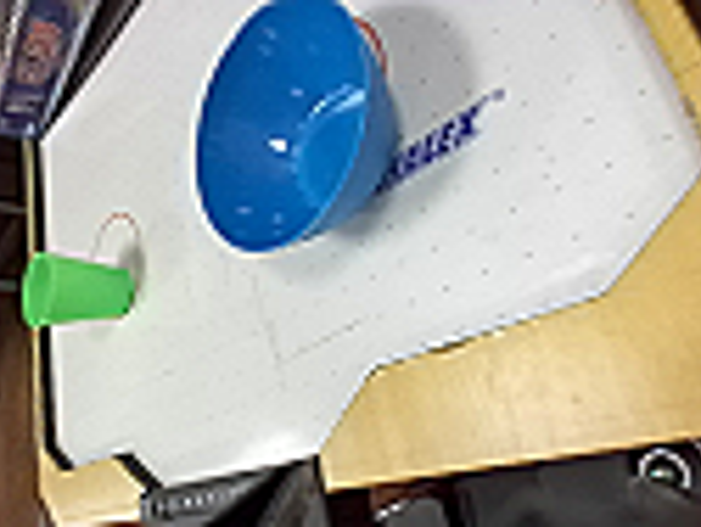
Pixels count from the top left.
Prompt: Estimate depth: the bright blue bowl at 288,126. (in inches) A rough figure will do. Tell me briefly.
Response: 15 inches from the camera.

Prompt: Find the distance between the green cup at 75,288 and the camera. (in inches) A rough figure will do. Tell me briefly.
Response: It's 20 inches away.

Prompt: In this picture, how far from the camera is the surface at 277,501 (inches)? A rough figure will do. Tell me briefly.
Response: Maybe 4 inches.

Prompt: Which of the surface at 507,193 and the surface at 187,490 is the camera farther from? Tell me briefly.
Response: Farther: the surface at 187,490

Prompt: Compare the depth of the surface at 316,176 and the surface at 227,266. Which is farther? Tell me briefly.
Response: The surface at 227,266 sits farther back.

Prompt: In this picture, how far from the camera is the surface at 322,367 (inches)? A rough figure will do. Tell me briefly.
Response: It's about 13 inches away.

Prompt: From this vantage point, how far off is the surface at 120,187 (inches)? A rough figure will do. Tell me briefly.
Response: Approximately 24 inches.

Prompt: Straight-line distance, the bright blue bowl at 288,126 to the green cup at 75,288 (inches)? A rough figure will do. Tell me briefly.
Response: I get 11 inches.

